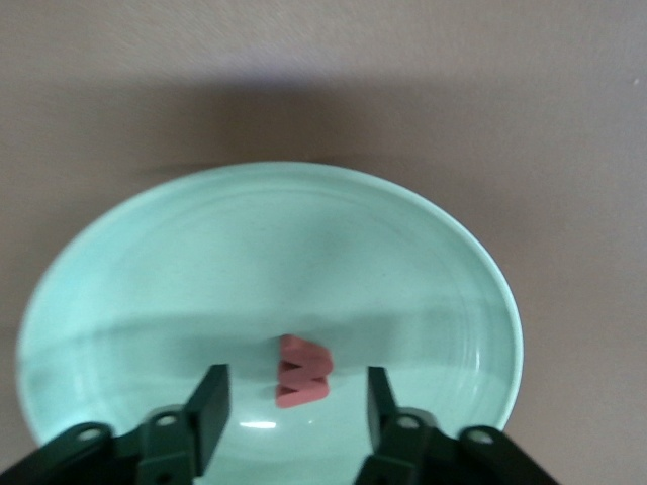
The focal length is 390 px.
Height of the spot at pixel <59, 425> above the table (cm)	2.5
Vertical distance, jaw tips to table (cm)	2.1
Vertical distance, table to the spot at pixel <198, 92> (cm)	0.0
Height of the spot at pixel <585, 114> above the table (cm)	0.0
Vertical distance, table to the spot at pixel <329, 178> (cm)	2.3
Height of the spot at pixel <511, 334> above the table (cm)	2.5
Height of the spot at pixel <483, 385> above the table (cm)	1.9
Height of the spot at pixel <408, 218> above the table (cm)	1.6
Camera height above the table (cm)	15.0
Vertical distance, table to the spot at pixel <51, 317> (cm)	2.5
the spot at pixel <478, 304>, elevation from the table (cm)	1.7
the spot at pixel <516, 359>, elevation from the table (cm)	2.6
